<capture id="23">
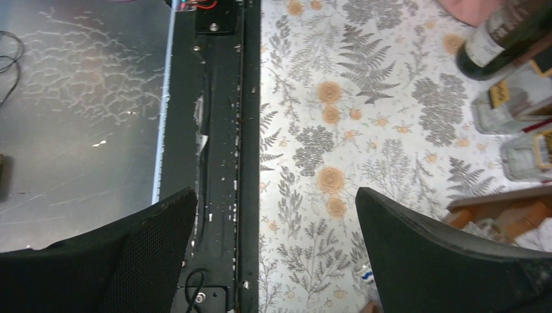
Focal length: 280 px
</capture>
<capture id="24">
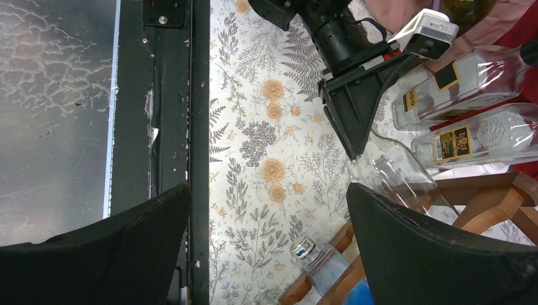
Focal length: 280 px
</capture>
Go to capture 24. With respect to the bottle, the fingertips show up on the left side of the frame.
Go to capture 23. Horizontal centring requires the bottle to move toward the left.
